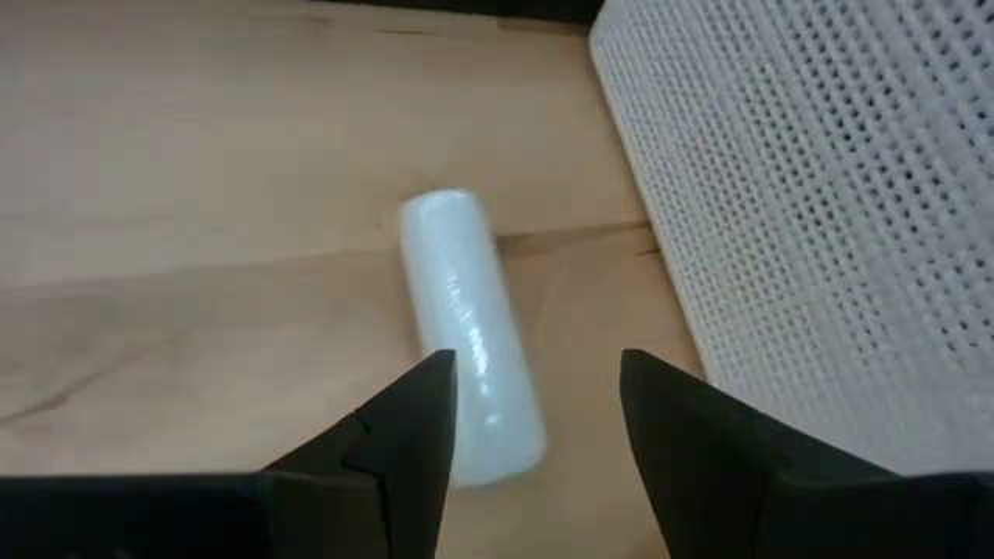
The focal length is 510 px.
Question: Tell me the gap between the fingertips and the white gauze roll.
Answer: Roughly 3.6 centimetres

